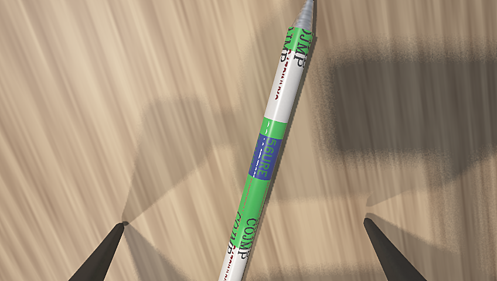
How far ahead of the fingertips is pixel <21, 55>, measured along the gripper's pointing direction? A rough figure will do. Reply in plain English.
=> About 2 cm, forward only.
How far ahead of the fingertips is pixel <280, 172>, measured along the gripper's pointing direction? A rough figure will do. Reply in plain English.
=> About 1 cm, forward only.
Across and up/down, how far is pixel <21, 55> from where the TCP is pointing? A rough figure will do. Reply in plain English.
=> 8 cm left and 6 cm up in the end effector's frame.
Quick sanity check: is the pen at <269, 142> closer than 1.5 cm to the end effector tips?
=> No
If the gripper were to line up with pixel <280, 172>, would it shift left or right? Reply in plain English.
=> Right, that's it.
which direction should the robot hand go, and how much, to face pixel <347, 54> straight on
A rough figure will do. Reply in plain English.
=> 4 cm right and 6 cm up, then it's aligned.
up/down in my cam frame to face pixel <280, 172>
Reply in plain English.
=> Up, as the camera sees it.
